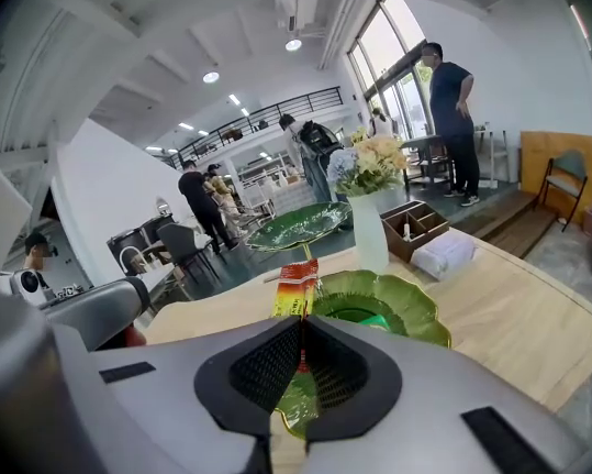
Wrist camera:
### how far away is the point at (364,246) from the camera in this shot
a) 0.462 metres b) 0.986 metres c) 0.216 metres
a)

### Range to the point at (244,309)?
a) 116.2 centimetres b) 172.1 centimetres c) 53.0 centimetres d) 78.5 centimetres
c)

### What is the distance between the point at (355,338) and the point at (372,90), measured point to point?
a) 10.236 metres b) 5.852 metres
b)

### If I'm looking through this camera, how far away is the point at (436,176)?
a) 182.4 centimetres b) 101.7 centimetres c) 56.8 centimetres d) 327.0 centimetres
a)

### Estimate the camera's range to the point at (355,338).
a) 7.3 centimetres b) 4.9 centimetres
a)

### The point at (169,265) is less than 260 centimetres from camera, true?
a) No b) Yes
b)

